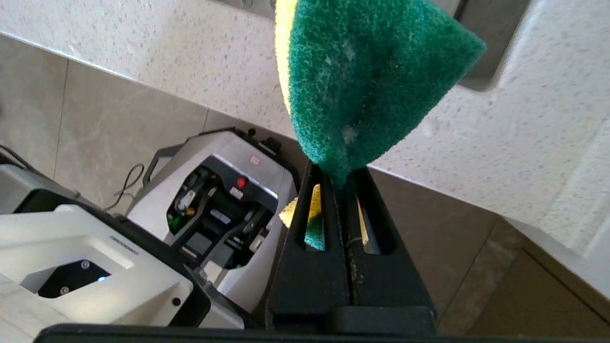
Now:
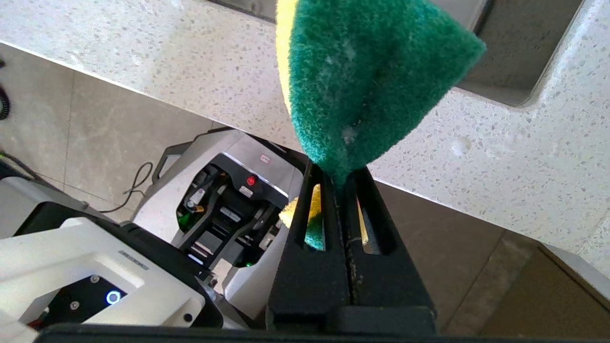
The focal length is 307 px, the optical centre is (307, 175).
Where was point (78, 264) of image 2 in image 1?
[70, 246]
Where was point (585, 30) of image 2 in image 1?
[534, 22]
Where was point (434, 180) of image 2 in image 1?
[408, 159]
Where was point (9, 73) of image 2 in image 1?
[2, 77]
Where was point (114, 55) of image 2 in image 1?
[110, 44]
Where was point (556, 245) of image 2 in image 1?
[519, 219]
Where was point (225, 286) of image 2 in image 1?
[217, 286]
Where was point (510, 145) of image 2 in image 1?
[474, 126]
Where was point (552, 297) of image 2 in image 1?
[536, 296]
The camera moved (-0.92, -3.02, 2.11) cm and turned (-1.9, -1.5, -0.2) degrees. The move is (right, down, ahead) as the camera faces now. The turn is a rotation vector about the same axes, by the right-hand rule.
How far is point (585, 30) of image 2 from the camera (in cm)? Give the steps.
In image 1: (534, 22)
Lens distortion: small
Without the rotation = (534, 22) rotated by (1.9, 1.5, 0.2) degrees = (551, 7)
Shift in x = 551 - 585 = -34 px
Pixels from centre = 551 - 307 = 244 px
Depth = (focal length * move right - pixels from centre * move ahead) / shift = (307 * (-0.92) - 244 * 2.11) / (-34) = (-282.44 - 514.84) / (-34) = -797.28 / (-34) = 23.4 cm
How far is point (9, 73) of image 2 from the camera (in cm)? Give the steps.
In image 1: (2, 77)
Lens distortion: too large to triangulate
Depth ≈ 143.0 cm
